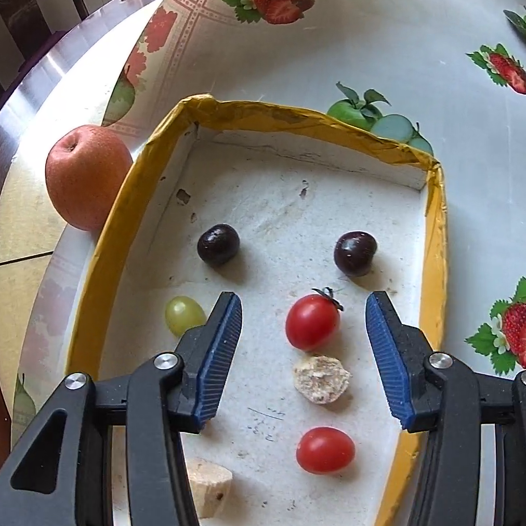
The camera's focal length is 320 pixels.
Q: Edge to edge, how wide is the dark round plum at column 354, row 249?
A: 2.4 cm
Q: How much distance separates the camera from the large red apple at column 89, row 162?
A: 16.7 cm
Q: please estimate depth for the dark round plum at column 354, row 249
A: 19.1 cm
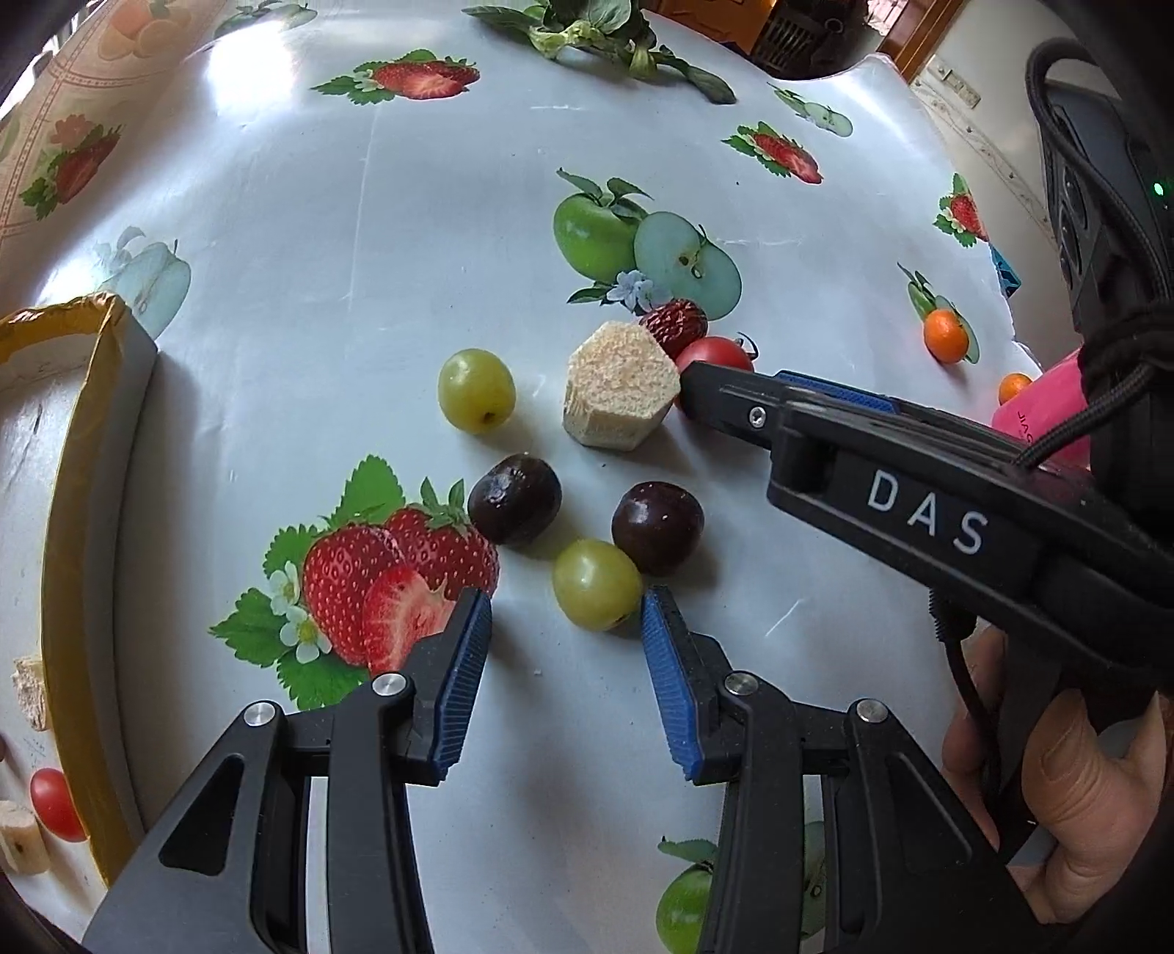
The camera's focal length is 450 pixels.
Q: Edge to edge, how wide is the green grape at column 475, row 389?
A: 2.3 cm
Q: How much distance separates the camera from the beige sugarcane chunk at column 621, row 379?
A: 12.6 cm
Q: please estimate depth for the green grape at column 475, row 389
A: 13.0 cm
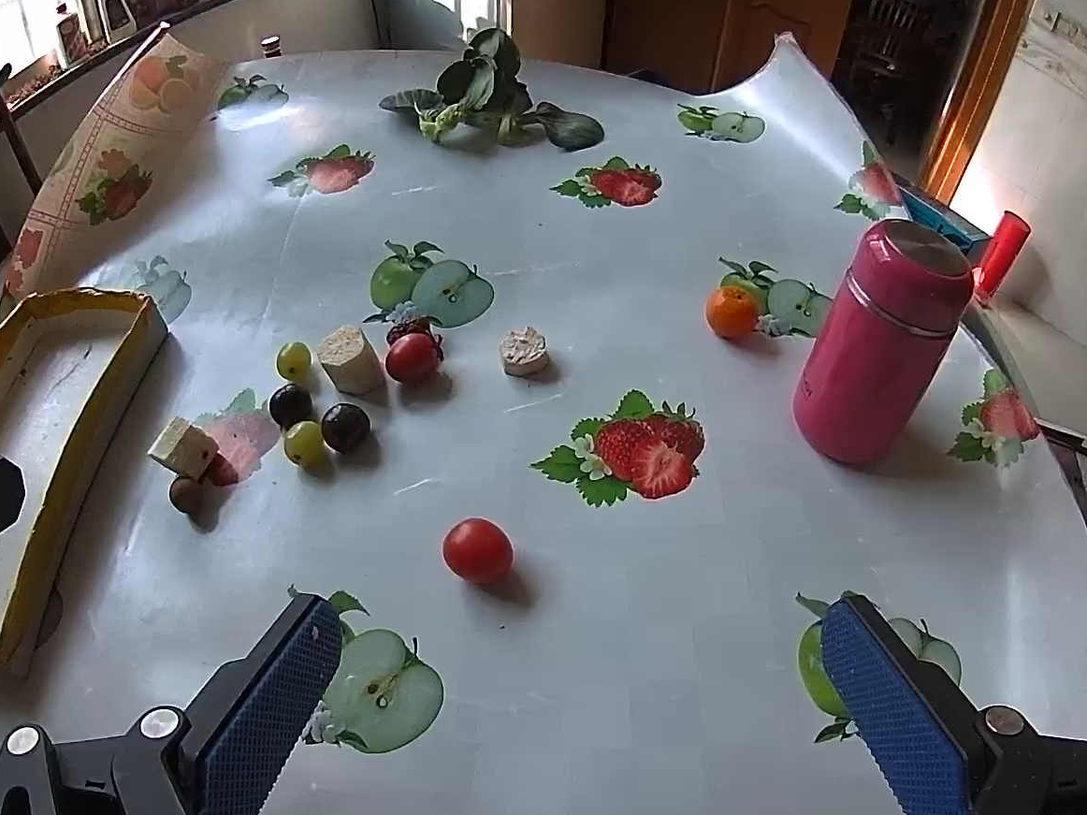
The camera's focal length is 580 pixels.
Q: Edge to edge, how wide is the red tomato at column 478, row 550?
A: 3.3 cm
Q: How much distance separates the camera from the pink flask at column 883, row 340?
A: 25.1 cm
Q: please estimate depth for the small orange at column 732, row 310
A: 36.2 cm
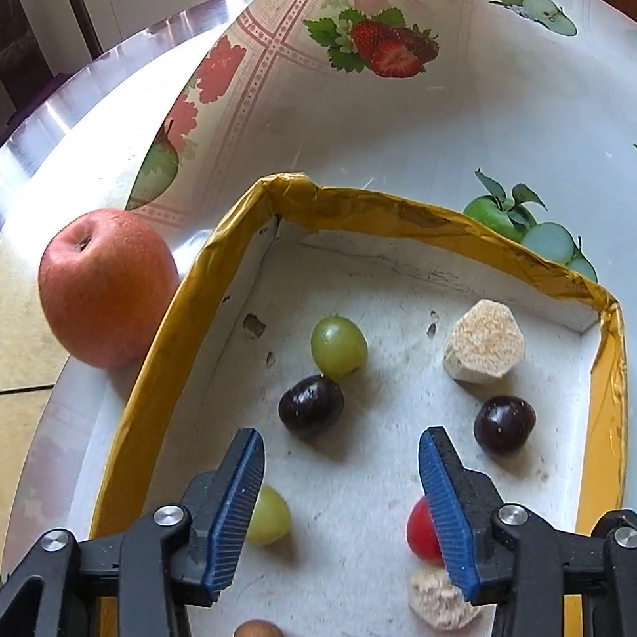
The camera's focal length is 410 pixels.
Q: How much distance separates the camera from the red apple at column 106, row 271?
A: 14.1 cm
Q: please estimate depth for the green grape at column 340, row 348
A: 16.9 cm
